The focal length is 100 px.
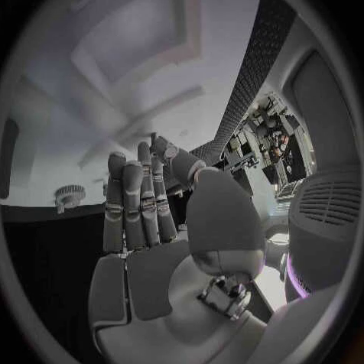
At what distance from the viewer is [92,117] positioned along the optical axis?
64 mm

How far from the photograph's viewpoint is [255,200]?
3035 mm

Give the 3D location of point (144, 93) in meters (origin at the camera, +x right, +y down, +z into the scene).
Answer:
(-0.033, -0.063, 0.074)

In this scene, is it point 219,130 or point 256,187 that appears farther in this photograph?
point 256,187

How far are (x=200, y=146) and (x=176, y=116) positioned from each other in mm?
164

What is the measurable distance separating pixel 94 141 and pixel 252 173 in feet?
12.370

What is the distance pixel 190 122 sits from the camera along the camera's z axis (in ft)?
0.468

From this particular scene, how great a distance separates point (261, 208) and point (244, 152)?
274.0cm

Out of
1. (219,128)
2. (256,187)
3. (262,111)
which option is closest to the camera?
(219,128)

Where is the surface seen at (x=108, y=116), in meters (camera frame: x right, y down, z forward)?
(-0.069, -0.050, 0.074)

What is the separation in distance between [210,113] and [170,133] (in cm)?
6.9

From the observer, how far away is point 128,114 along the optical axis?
0.086 metres

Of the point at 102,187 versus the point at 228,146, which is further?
the point at 228,146

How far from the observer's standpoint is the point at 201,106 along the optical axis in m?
0.122

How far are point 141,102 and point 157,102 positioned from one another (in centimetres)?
1.6

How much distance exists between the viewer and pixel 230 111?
169mm

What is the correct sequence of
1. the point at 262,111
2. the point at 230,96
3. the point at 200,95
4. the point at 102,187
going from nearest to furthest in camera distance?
the point at 200,95 < the point at 230,96 < the point at 102,187 < the point at 262,111

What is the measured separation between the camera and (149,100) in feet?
0.274

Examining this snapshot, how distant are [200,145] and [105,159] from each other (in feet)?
0.721

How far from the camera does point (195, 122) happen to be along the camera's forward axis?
0.495 feet

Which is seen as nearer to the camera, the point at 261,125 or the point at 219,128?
the point at 219,128

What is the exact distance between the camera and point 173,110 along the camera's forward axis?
0.106 meters

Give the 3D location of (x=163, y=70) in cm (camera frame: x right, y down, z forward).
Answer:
(-1.4, -7.2, 6.2)
